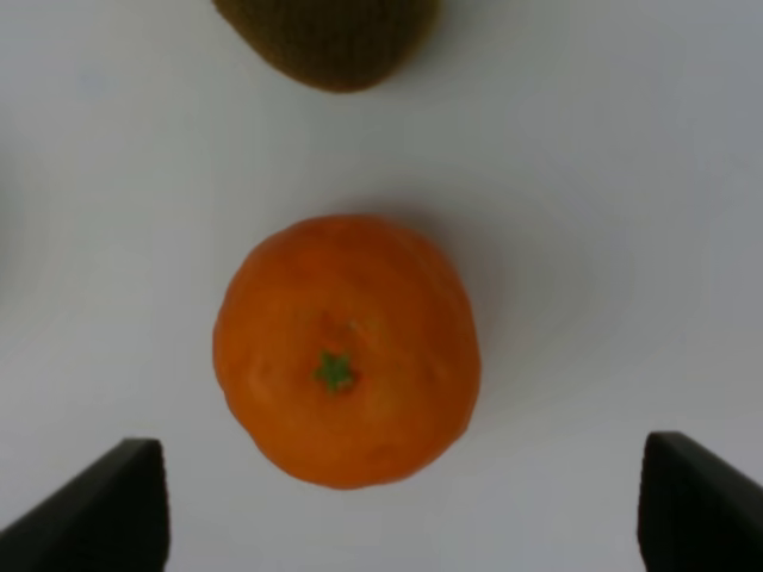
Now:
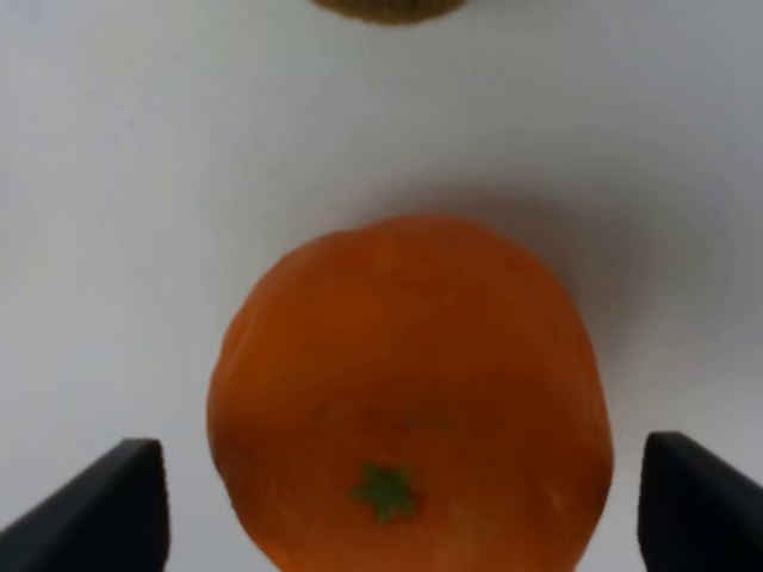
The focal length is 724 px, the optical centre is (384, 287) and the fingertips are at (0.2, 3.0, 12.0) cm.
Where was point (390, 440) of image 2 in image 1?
[337, 335]
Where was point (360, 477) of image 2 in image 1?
[317, 361]
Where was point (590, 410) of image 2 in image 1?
[465, 328]
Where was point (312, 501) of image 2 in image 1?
[285, 379]
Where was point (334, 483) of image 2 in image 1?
[300, 366]
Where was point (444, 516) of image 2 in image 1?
[371, 387]
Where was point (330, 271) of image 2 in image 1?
[300, 235]
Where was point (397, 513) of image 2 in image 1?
[341, 385]
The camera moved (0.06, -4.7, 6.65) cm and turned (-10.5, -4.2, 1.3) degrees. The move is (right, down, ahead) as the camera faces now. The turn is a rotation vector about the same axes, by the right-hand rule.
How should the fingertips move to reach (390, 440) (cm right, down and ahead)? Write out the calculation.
In image 1: (337, 335)
Lens distortion: small
Corrected for the turn = (337, 335) rotated by (10.5, 4.2, -1.3) degrees = (390, 202)
Disparity in y = 202 - 440 = -238 px
Pixels from centre = 202 - 287 = -85 px
Depth = (focal length * move down - pixels from centre * move ahead) / disparity = (724 * (-4.7) - (-85) * 6.65) / (-238) = (-3402.8 - (-565.25)) / (-238) = -2837.55 / (-238) = 11.9 cm
Right of the camera = (x - centre x) * depth / focal length = (390 - 384) * 11.9 / 724 = 0.1 cm
Down from the camera = (y - centre y) * depth / focal length = (440 - 287) * 11.9 / 724 = 2.5 cm
Offset = (right, down, depth) - fingertips = (0.1, 2.5, 11.9) - (0.2, 3.0, 12.0) = (-0.1, -0.5, -0.1) cm
Between the fingers? yes
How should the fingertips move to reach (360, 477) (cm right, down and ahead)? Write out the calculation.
In image 1: (317, 361)
Lens distortion: small
Corrected for the turn = (317, 361) rotated by (10.5, 4.2, -1.3) degrees = (371, 229)
Disparity in y = 229 - 477 = -248 px
Pixels from centre = 229 - 287 = -58 px
Depth = (focal length * move down - pixels from centre * move ahead) / disparity = (724 * (-4.7) - (-58) * 6.65) / (-248) = (-3402.8 - (-385.7)) / (-248) = -3017.1 / (-248) = 12.2 cm
Right of the camera = (x - centre x) * depth / focal length = (360 - 384) * 12.2 / 724 = -0.4 cm
Down from the camera = (y - centre y) * depth / focal length = (477 - 287) * 12.2 / 724 = 3.2 cm
Offset = (right, down, depth) - fingertips = (-0.4, 3.2, 12.2) - (0.2, 3.0, 12.0) = (-0.6, 0.2, 0.2) cm
Between the fingers? yes
